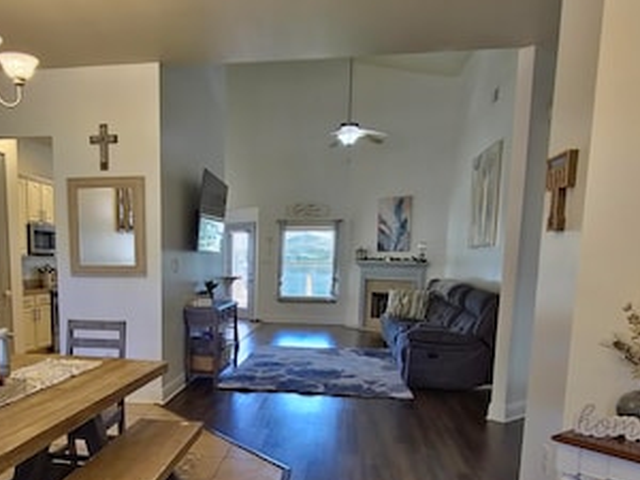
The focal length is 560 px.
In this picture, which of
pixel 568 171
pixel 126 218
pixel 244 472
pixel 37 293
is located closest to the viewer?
pixel 568 171

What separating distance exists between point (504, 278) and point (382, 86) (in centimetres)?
633

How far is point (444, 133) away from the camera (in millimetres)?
9906

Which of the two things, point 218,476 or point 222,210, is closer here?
point 218,476

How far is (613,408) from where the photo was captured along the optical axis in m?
2.21

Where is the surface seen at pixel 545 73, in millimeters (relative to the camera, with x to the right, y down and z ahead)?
(1555, -1119, 4618)

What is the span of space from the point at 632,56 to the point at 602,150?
32 centimetres

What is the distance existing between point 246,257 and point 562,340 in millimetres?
8613

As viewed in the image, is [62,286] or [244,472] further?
[62,286]

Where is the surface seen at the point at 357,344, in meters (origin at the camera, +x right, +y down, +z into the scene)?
(0.50, 1.59, 8.26)

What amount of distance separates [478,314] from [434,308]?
4.79ft

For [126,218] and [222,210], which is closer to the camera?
[126,218]

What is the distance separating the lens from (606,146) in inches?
91.4

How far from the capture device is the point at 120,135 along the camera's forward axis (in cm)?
459

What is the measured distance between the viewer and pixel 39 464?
2.25 m

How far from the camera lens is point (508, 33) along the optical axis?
4186 millimetres

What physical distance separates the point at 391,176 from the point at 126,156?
6287 millimetres

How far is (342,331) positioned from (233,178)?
354 cm

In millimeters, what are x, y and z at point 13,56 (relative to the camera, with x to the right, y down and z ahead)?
(-1282, -743, 2342)

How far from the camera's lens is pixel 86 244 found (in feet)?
15.0

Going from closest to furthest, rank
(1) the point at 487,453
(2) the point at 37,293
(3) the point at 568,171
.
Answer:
(3) the point at 568,171 → (1) the point at 487,453 → (2) the point at 37,293

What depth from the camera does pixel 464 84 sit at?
931cm

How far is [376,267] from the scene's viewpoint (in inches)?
393
